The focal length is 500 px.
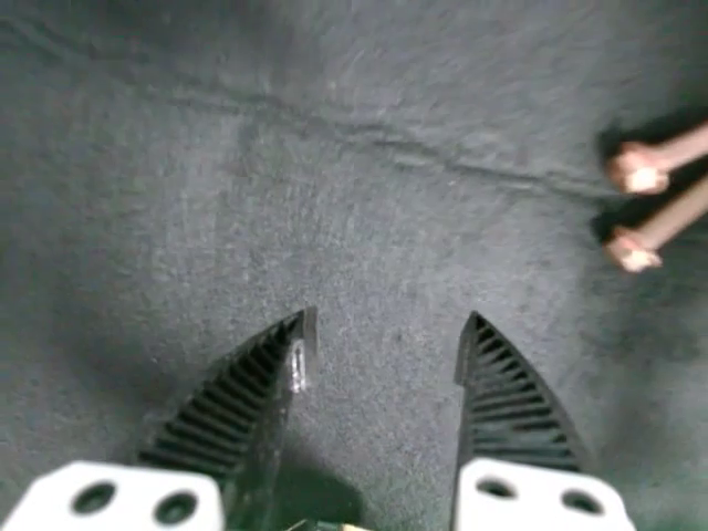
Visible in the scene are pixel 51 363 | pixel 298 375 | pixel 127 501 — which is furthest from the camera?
pixel 51 363

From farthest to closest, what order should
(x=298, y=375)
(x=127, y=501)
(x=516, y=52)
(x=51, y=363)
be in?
(x=51, y=363)
(x=516, y=52)
(x=298, y=375)
(x=127, y=501)

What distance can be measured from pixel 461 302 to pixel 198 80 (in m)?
0.13

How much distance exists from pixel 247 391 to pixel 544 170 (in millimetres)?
142

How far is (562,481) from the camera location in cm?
7.7

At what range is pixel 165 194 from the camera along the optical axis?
0.631 feet

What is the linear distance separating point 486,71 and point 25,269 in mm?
195

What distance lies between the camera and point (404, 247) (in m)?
0.20

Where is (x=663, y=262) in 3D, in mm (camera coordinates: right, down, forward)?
(126, -1, 205)

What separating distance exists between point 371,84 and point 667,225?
120 millimetres

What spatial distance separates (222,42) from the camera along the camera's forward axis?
16.9 cm

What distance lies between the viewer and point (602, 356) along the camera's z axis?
224 mm

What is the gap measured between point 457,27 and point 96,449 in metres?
0.24

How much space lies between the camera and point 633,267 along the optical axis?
0.19 m

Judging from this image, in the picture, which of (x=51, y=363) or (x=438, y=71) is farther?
(x=51, y=363)

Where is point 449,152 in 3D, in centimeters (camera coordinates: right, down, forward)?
(3.5, -4.2, 18.6)

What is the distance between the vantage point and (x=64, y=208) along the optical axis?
19.5 cm

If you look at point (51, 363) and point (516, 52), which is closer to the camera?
point (516, 52)

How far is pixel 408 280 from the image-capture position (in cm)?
20.8

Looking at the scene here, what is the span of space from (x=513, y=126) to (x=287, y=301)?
0.11 m

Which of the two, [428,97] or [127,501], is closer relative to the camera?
[127,501]

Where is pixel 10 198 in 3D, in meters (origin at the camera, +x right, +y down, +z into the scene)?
(-0.132, -0.026, 0.193)

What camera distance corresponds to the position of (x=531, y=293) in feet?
0.69
